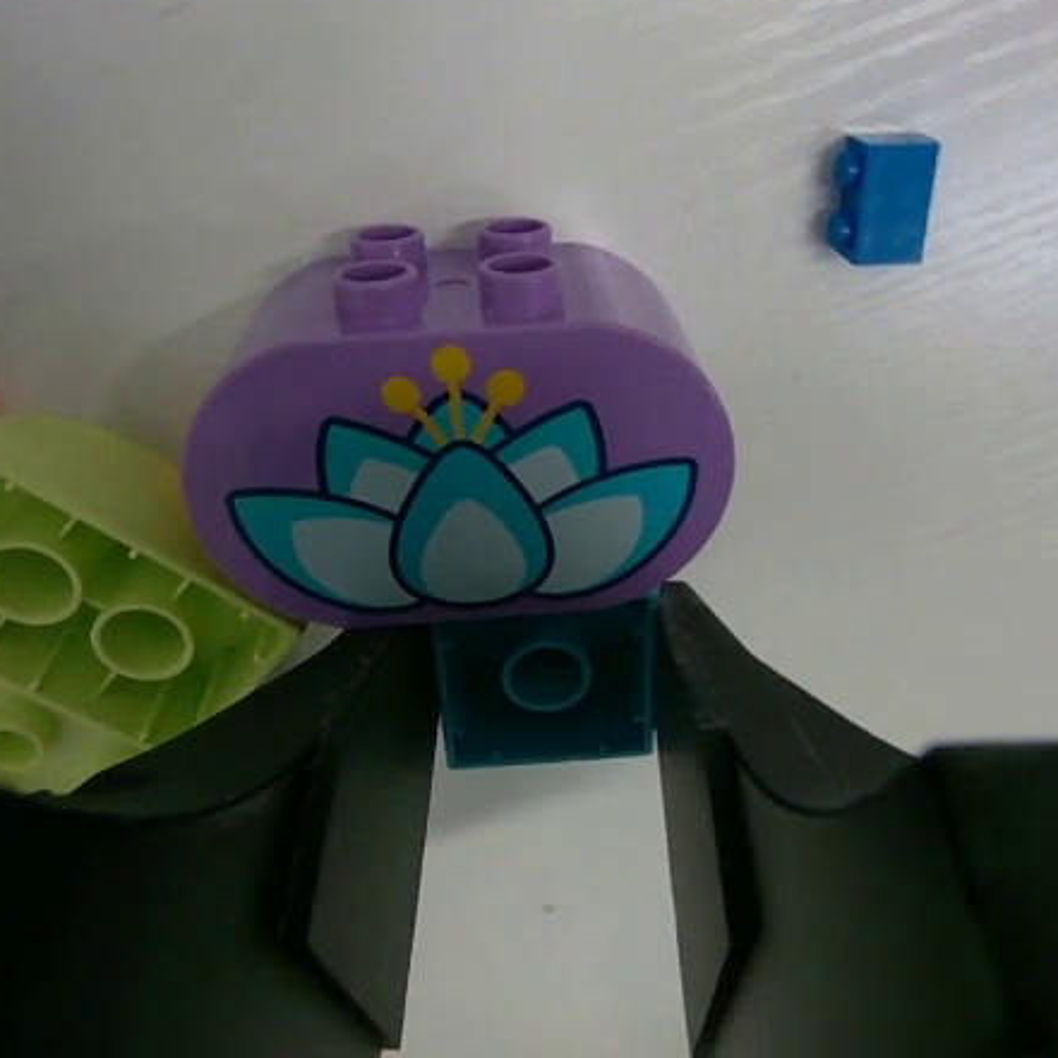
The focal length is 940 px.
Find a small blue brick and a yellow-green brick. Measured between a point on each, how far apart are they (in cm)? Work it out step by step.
Small blue brick: at (886, 195), depth ≈ 12.0 cm
Yellow-green brick: at (56, 603), depth ≈ 12.1 cm
Gap in the image plane ≈ 11.9 cm
Depth gap = 12.1 − 12.0 = 0.1 cm
Straight-line distance = √(gap in the image plane² + depth gap²) = √(11.9² + 0.1²) = 11.9 cm
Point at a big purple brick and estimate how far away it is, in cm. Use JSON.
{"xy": [449, 421], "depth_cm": 10.1}
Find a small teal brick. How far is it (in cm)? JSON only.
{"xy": [545, 684], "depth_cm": 12.9}
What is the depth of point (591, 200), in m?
0.123
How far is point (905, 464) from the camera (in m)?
0.148
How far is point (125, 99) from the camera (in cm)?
11.1
